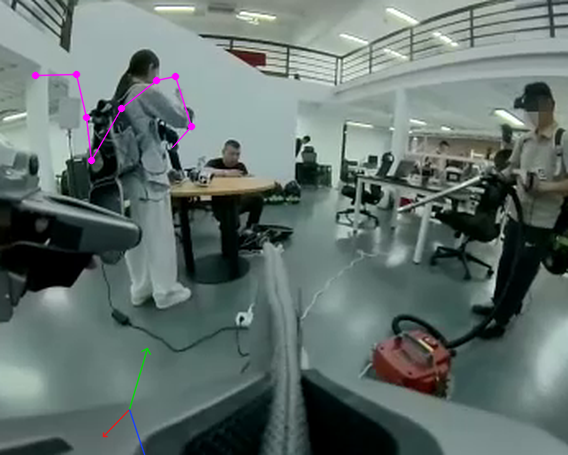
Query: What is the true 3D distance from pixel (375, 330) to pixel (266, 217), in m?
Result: 2.67 m.
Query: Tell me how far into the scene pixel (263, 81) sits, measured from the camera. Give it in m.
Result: 4.17 m.
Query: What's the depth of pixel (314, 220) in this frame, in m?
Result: 3.70 m.
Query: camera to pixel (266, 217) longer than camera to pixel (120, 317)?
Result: Yep.
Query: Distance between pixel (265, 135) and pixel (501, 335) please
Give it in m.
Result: 4.31 m.
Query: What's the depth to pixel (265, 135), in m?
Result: 4.35 m.
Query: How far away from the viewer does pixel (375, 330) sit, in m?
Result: 1.37 m.
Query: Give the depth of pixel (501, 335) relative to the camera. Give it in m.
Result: 1.22 m.
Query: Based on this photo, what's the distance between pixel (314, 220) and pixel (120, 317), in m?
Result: 2.86 m.
